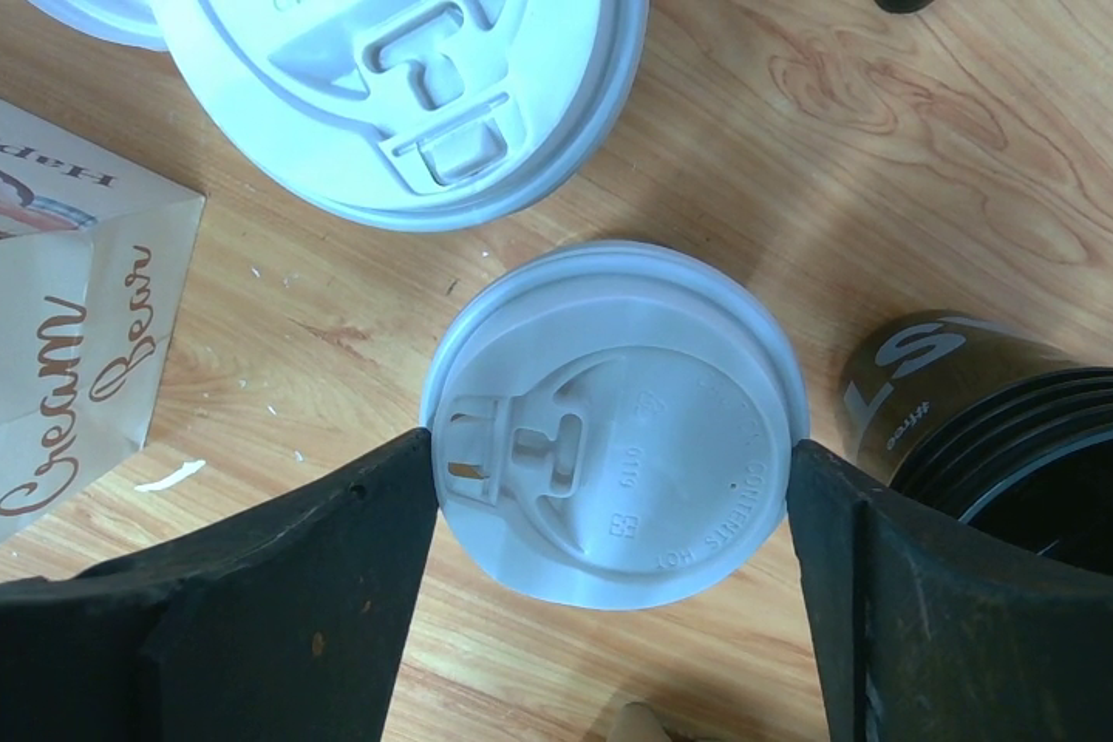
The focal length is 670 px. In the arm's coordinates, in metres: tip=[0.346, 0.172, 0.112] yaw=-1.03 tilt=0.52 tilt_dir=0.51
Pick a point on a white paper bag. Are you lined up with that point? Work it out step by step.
White paper bag: pixel (91, 220)
Going straight down, the gripper lands at: (611, 447)
Gap right in the image ≈ -0.140 m
Gap up in the image ≈ 0.046 m
Image right, in the arm's axes = (cos(yaw), sin(yaw)) = (cos(-1.03), sin(-1.03)) = (0.515, -0.857)
Image up, in the arm's axes = (-sin(yaw), cos(yaw)) = (0.857, 0.515)
Move = gap right · image right + gap up · image up = -0.140 · (0.515, -0.857) + 0.046 · (0.857, 0.515) = (-0.033, 0.144) m
Target = tip + move = (0.346, 0.172) + (-0.033, 0.144) = (0.313, 0.316) m
Length of the move = √((-0.033)² + 0.144²) = 0.148 m
Lined up (within 0.02 m)? 0.148 ≥ 0.02, so no
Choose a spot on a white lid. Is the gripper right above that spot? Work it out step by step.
White lid: pixel (614, 402)
Going straight down, the gripper lands at: (611, 447)
Gap right in the image ≈ 0.002 m
Gap up in the image ≈ 0.014 m
Image right, in the arm's axes = (cos(yaw), sin(yaw)) = (cos(-1.03), sin(-1.03)) = (0.515, -0.857)
Image up, in the arm's axes = (-sin(yaw), cos(yaw)) = (0.857, 0.515)
Move = gap right · image right + gap up · image up = 0.002 · (0.515, -0.857) + 0.014 · (0.857, 0.515) = (0.013, 0.005) m
Target = tip + move = (0.346, 0.172) + (0.013, 0.005) = (0.359, 0.177) m
Length of the move = √(0.013² + 0.005²) = 0.014 m
Lined up (within 0.02 m)? 0.014 < 0.02, so yes
